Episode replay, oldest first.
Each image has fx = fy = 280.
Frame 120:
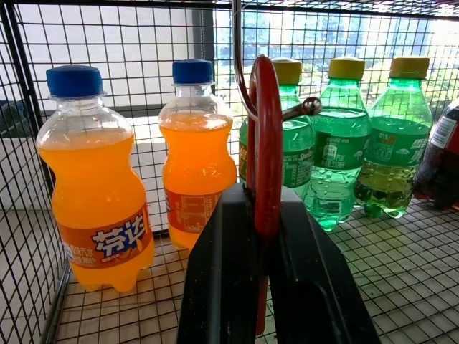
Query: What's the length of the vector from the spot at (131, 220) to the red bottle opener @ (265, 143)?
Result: 162 millimetres
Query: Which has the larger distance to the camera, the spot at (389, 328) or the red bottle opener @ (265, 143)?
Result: the spot at (389, 328)
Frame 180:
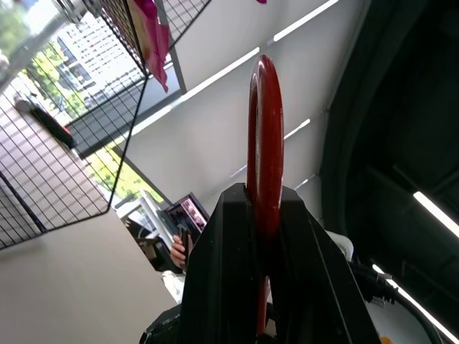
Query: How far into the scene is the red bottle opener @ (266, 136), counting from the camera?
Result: 67 millimetres
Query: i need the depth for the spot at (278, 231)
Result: 71 millimetres
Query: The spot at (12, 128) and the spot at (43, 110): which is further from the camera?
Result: the spot at (43, 110)
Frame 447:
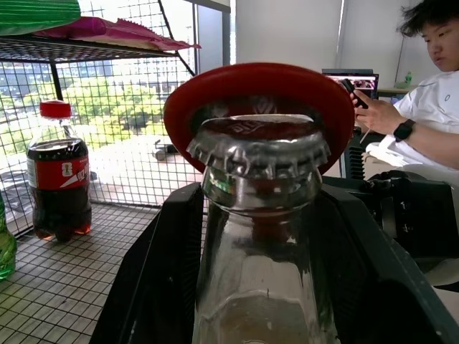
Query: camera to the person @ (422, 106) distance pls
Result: 941 millimetres
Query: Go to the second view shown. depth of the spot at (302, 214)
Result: 73 millimetres
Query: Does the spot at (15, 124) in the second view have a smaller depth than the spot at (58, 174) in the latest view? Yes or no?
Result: no
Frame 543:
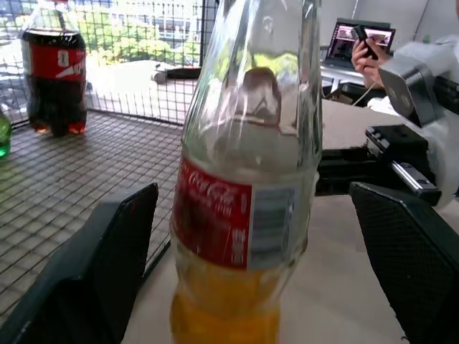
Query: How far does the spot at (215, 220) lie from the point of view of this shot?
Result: 89 millimetres
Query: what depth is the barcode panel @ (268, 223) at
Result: 89 millimetres
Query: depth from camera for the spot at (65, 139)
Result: 323 millimetres
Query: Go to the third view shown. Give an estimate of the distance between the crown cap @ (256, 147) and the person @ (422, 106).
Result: 1098 millimetres
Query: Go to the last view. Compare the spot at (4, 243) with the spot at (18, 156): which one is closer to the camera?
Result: the spot at (4, 243)
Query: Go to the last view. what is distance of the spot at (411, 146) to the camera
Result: 168 millimetres
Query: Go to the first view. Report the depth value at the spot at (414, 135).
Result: 267 millimetres
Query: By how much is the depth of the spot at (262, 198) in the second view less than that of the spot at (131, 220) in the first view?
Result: 127 millimetres
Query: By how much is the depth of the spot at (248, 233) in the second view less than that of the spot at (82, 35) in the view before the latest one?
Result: 107 millimetres
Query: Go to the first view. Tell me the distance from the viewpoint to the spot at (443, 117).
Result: 316 millimetres
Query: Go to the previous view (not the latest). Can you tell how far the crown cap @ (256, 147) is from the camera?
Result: 67 millimetres
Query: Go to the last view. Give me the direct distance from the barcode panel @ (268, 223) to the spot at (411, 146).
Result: 128 millimetres
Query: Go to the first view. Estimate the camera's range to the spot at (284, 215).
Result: 70 millimetres
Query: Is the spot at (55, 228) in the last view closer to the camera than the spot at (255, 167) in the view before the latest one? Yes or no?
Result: no
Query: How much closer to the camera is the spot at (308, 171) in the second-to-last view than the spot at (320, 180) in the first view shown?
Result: 200 millimetres
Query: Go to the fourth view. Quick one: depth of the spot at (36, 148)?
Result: 293 millimetres
